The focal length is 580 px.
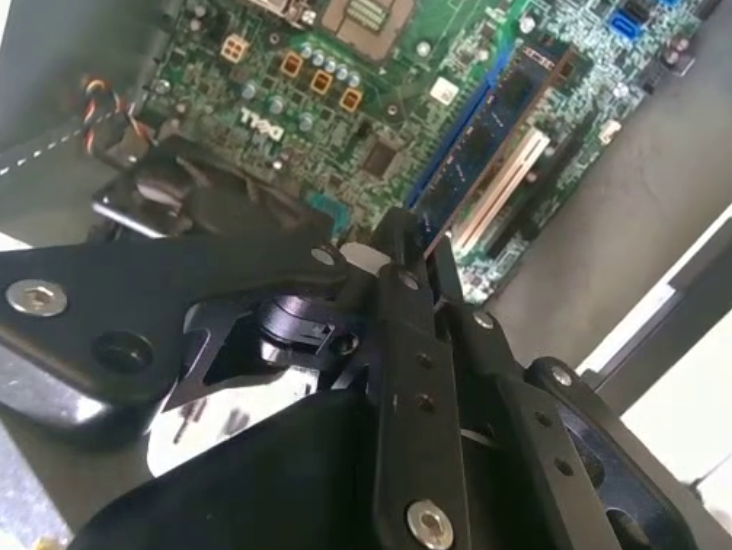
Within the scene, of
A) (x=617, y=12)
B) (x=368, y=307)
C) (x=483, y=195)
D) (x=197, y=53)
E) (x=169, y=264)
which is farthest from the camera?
(x=483, y=195)

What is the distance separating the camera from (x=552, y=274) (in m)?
0.33

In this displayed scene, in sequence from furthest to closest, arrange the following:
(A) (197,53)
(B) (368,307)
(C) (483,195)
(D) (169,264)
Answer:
(C) (483,195) > (A) (197,53) > (B) (368,307) > (D) (169,264)

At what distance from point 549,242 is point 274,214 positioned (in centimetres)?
17.2

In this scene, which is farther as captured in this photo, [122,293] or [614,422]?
[614,422]

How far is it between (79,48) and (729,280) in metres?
0.27

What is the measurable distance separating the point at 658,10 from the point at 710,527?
0.967 ft

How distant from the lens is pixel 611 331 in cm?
21.9

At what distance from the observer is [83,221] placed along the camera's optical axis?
233mm

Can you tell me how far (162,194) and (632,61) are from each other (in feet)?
0.84

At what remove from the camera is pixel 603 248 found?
296 millimetres

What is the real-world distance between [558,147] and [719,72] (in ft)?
0.29

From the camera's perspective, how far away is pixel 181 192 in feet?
0.82

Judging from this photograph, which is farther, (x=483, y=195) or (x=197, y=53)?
(x=483, y=195)

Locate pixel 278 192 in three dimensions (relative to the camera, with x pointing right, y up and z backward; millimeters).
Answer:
(-46, 43, -304)

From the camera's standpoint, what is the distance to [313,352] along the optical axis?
0.11 metres

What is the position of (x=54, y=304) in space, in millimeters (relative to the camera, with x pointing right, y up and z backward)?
(-39, -4, -73)

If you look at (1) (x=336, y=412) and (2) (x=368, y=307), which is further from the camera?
(2) (x=368, y=307)

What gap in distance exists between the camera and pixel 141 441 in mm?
73

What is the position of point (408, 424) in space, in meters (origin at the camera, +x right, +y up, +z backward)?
(0.006, -0.020, -0.076)

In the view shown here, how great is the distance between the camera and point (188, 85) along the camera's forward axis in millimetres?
328

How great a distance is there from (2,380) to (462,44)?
0.29 metres

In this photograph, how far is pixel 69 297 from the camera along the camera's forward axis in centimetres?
7.5
